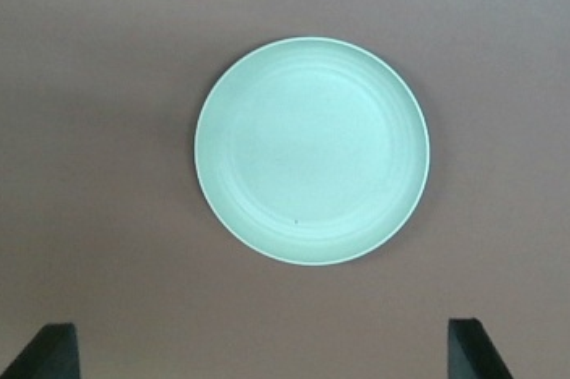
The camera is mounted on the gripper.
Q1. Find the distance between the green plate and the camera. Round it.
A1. 24 in

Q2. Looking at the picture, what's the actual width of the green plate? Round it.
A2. 9 in

